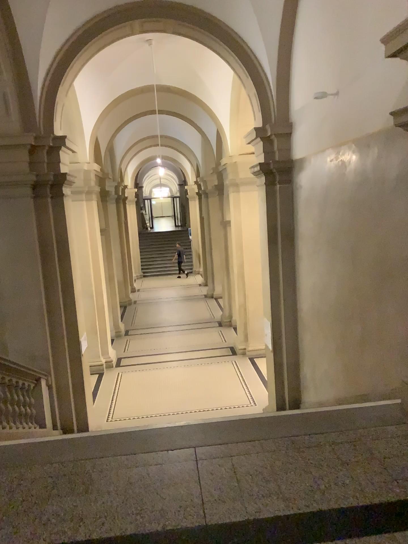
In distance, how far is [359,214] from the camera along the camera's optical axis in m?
4.21

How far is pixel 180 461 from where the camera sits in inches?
104

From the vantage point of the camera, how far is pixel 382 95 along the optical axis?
3641 millimetres

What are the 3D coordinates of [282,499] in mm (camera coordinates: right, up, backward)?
(386, -1136, -2246)

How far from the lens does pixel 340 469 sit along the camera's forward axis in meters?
2.45

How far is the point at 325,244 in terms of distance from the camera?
4.98 metres

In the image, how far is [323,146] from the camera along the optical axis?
15.5 ft

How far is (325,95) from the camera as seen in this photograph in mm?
4492

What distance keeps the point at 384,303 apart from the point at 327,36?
2.60m

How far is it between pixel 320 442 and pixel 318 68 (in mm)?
3564

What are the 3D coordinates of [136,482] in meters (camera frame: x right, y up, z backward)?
(-0.37, -1.15, -2.46)

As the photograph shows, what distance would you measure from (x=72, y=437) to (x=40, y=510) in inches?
26.7

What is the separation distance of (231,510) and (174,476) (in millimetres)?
424

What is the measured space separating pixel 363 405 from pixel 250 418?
81cm

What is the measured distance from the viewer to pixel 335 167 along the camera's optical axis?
4.63m

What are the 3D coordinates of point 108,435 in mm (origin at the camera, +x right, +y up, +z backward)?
(-636, -1089, -2984)

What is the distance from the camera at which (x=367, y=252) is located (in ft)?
13.5
